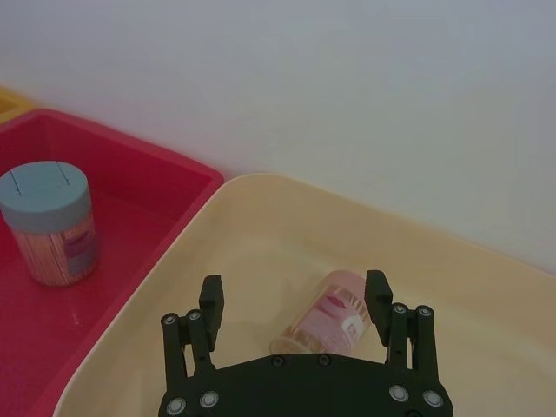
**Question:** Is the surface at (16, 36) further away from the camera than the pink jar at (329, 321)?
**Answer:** yes

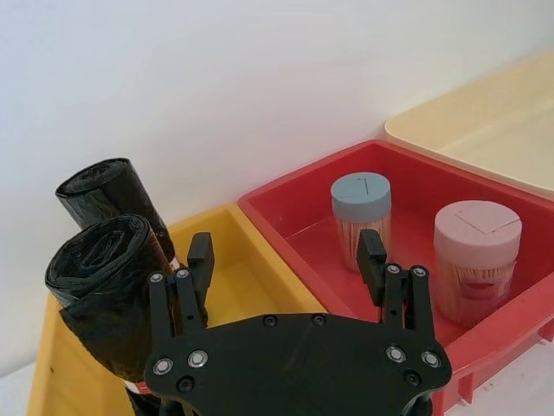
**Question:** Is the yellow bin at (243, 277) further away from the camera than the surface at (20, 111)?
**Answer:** yes

